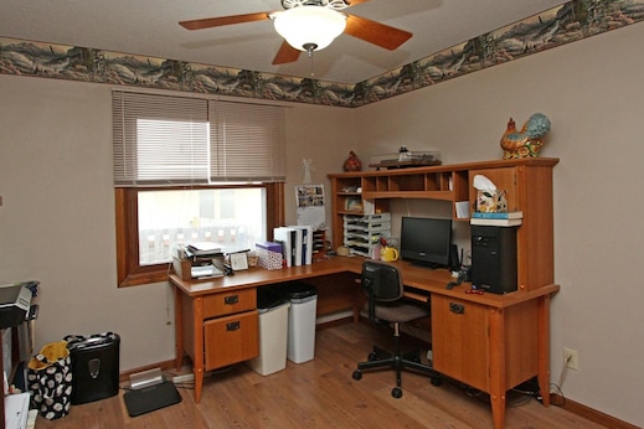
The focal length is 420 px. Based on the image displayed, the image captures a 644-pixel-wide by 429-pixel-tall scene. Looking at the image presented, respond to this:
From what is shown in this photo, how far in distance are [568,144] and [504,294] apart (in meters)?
1.00

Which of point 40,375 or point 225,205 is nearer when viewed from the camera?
point 40,375

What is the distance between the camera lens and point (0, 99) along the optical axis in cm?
261

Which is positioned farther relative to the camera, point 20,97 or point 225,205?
point 225,205

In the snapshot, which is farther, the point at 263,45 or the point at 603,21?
the point at 263,45

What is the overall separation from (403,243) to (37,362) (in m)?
2.79

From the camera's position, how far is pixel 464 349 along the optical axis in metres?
2.55

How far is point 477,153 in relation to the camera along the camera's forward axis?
3160mm

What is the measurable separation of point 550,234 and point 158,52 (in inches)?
117

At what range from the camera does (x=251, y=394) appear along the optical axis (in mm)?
2821

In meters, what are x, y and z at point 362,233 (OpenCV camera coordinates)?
(0.37, 0.18, 3.86)

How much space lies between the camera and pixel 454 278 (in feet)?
9.61

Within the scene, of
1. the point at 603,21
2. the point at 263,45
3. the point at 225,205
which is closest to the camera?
the point at 603,21

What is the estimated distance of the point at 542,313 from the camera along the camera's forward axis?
8.82 ft

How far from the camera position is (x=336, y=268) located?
3476 mm

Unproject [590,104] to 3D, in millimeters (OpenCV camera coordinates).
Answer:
(1551, -634, 2525)

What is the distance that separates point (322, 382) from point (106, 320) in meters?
1.66

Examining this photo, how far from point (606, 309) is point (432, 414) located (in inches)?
46.8

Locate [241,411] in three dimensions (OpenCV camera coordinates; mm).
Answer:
(-522, 1272, 2621)

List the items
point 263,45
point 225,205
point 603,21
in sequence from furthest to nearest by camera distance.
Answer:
1. point 225,205
2. point 263,45
3. point 603,21

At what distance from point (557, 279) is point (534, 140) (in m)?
0.89

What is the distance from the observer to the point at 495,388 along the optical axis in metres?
2.38

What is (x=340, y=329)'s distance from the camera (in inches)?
161
